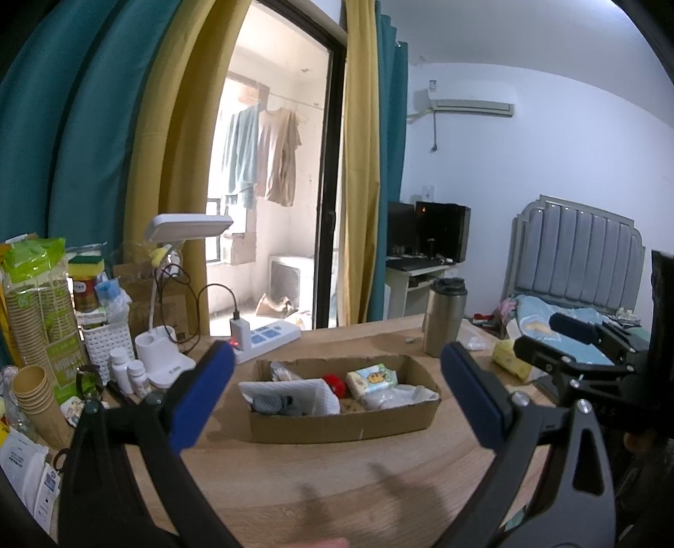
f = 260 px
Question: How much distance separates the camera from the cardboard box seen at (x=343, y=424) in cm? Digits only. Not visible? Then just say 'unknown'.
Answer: 28.0

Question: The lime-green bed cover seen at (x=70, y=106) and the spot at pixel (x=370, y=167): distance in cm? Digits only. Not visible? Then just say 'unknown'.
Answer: unknown

